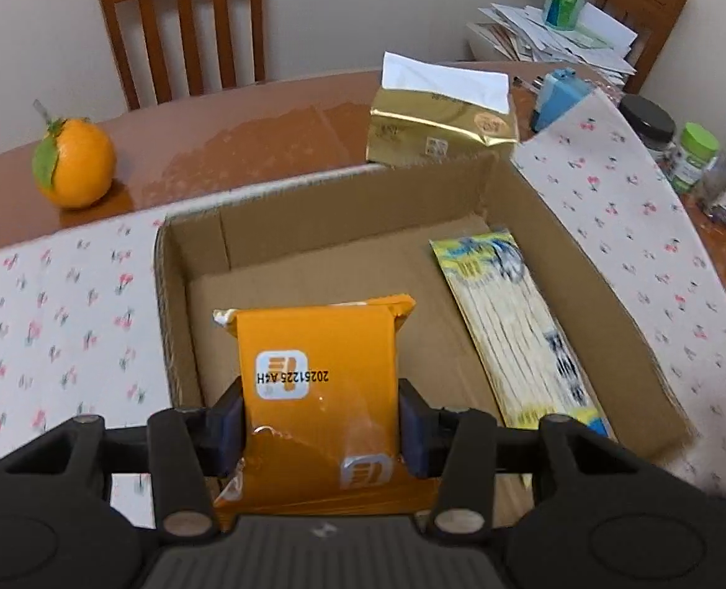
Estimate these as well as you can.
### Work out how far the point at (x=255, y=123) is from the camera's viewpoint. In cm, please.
Approx. 44.7 centimeters

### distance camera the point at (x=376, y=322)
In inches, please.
Approx. 5.5 inches

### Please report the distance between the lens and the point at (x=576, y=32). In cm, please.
Approx. 98.8 centimeters

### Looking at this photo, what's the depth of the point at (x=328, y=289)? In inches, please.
Approx. 12.5 inches

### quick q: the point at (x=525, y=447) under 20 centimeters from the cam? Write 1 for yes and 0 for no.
1

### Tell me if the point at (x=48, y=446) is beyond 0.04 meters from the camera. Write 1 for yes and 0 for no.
1

